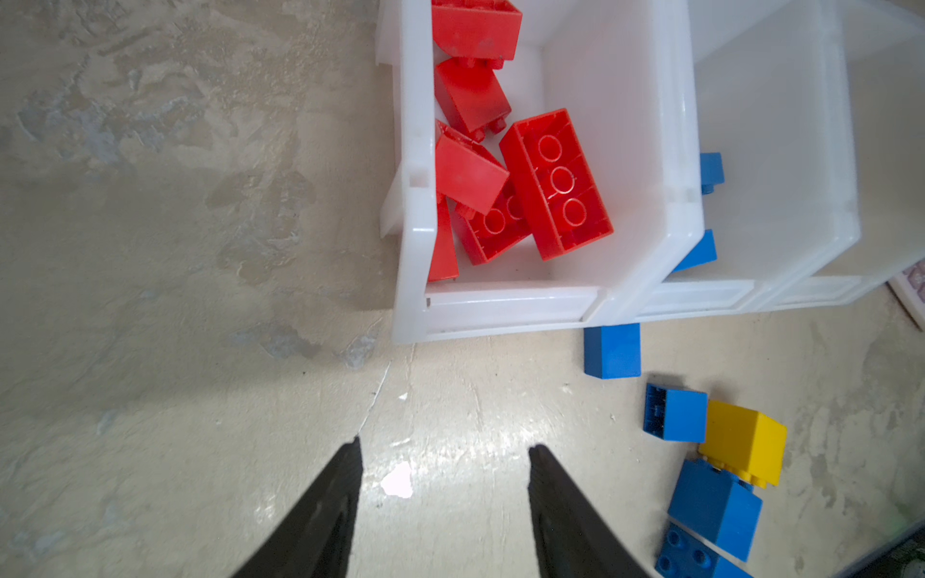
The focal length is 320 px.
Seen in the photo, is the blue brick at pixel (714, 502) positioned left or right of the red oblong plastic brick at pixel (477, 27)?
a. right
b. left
a
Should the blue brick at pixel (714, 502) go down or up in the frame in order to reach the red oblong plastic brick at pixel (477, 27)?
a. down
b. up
b
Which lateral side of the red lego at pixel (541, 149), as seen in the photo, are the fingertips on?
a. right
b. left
b
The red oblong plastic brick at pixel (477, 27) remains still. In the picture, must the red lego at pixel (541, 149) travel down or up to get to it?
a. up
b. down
a
